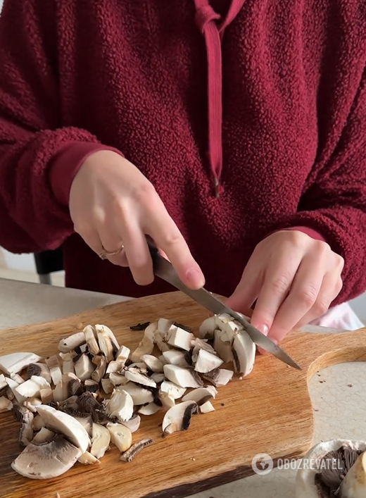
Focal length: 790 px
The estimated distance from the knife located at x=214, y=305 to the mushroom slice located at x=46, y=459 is 188 millimeters.
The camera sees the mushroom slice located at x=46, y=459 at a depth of 538 millimeters.
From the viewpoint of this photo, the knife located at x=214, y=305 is 646 millimeters away.
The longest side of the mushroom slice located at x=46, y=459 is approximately 48 millimeters.
